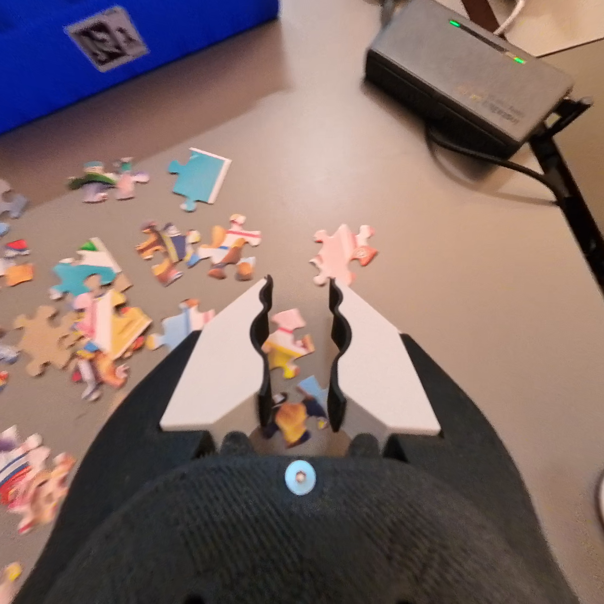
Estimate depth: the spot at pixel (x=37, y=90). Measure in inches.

7.4

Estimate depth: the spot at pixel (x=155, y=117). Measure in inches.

8.1

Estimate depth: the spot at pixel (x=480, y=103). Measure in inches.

6.6

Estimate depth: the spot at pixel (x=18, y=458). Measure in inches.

6.7

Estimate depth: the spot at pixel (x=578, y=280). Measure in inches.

7.0

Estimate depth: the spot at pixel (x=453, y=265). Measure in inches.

7.2

